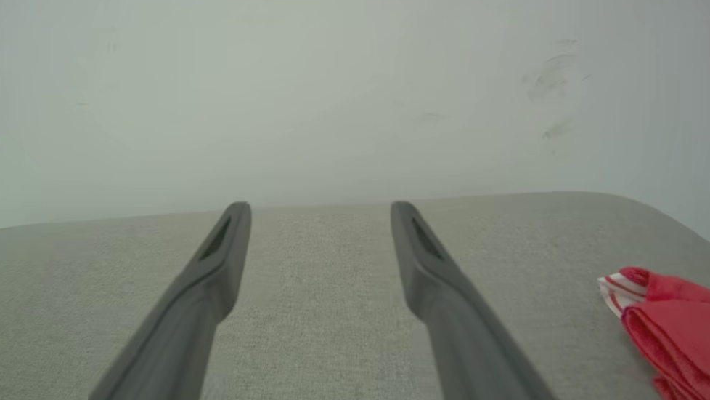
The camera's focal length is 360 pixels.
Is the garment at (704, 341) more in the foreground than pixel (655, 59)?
yes
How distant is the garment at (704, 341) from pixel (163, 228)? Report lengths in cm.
They're about 52.7cm apart.
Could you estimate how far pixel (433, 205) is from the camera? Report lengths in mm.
Estimated at 475mm.
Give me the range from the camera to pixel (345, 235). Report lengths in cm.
Depth: 41.0cm.
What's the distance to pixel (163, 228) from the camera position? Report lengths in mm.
Roughly 465mm.
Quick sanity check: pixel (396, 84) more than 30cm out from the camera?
yes
